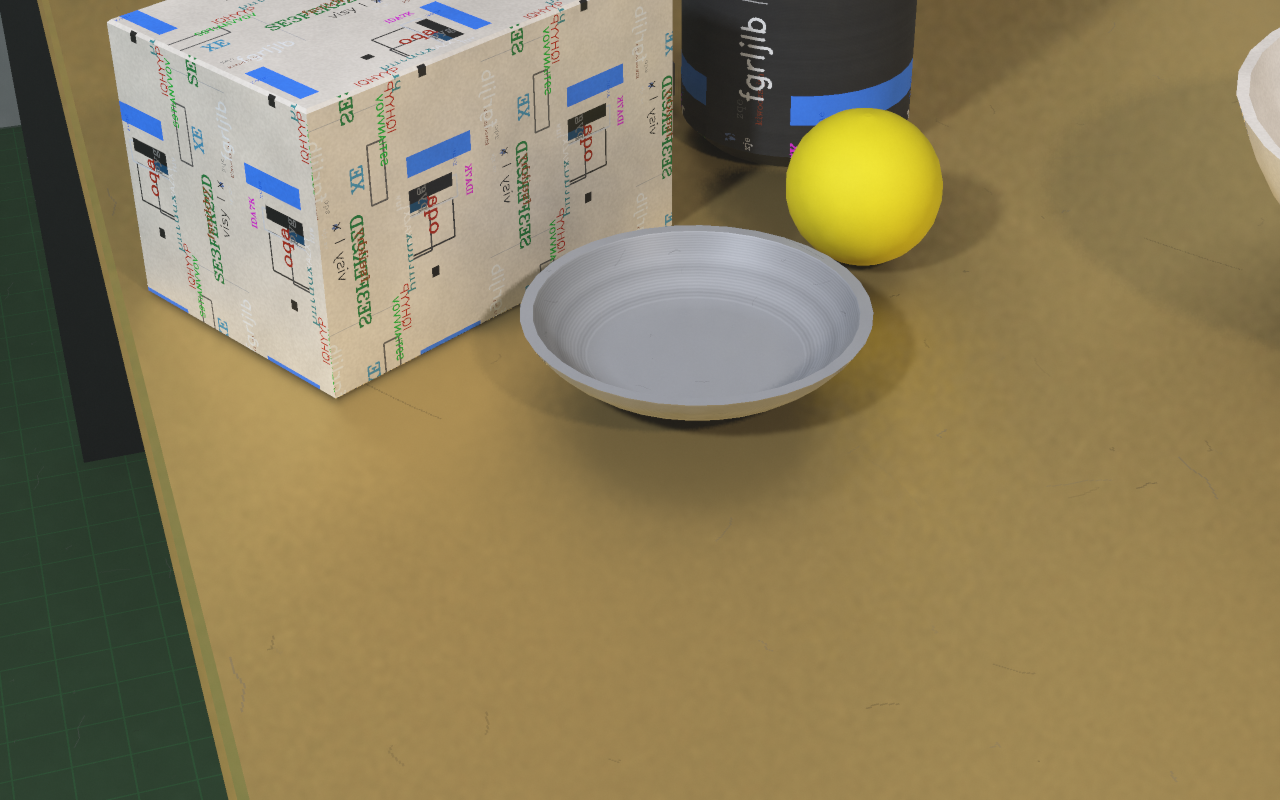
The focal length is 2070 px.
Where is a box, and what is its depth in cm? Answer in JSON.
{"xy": [384, 161], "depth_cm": 46.5}
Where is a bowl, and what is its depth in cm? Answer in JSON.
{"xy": [696, 320], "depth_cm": 50.4}
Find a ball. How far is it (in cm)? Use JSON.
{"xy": [864, 186], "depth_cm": 50.8}
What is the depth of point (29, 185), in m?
2.275
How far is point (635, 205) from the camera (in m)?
0.537
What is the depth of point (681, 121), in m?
0.607
